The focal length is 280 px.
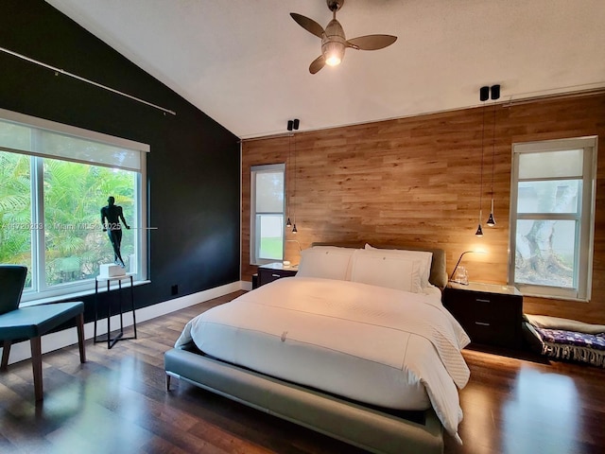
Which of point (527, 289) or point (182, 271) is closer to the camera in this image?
point (527, 289)

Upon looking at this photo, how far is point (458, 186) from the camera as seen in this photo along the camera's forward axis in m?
3.46

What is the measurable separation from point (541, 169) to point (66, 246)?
17.1 feet

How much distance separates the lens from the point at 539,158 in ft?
10.5

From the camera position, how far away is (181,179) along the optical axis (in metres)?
3.93

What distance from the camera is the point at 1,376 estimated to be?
2240 millimetres

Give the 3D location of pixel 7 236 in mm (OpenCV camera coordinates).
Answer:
(-2595, 87, 2467)

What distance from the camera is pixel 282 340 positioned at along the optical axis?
1.76 m

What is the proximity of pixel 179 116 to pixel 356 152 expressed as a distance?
8.27 feet

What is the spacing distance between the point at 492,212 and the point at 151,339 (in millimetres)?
4078

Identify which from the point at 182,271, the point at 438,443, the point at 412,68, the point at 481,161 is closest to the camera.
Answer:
the point at 438,443

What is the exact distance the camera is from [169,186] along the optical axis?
12.4 ft

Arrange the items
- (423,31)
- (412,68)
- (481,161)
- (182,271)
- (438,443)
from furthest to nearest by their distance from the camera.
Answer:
(182,271)
(481,161)
(412,68)
(423,31)
(438,443)

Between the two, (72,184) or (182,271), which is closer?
(72,184)

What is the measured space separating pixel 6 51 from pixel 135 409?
3.04 m

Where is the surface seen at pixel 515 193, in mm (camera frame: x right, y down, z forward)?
(2466, -388, 3248)

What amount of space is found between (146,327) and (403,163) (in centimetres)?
380

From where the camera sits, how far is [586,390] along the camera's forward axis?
7.13 feet

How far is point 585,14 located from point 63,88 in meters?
4.48

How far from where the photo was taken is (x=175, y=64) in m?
3.21

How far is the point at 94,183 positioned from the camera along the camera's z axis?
310 centimetres

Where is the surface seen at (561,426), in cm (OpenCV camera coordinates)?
(165, 127, 179)
